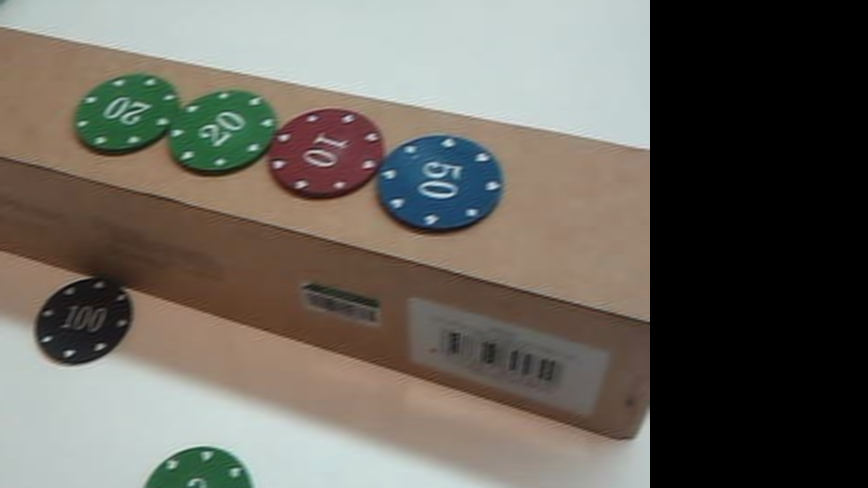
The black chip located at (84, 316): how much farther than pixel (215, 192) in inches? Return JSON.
{"answer_in": 2.1}
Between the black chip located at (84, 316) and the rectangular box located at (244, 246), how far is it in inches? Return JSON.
{"answer_in": 3.5}
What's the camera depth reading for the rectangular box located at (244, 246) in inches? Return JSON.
{"answer_in": 10.6}
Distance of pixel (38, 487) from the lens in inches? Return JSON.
{"answer_in": 11.1}
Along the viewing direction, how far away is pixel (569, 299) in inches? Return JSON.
{"answer_in": 9.0}
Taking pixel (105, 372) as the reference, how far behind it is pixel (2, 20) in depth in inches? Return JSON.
{"answer_in": 5.6}
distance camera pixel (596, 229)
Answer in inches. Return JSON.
{"answer_in": 9.5}
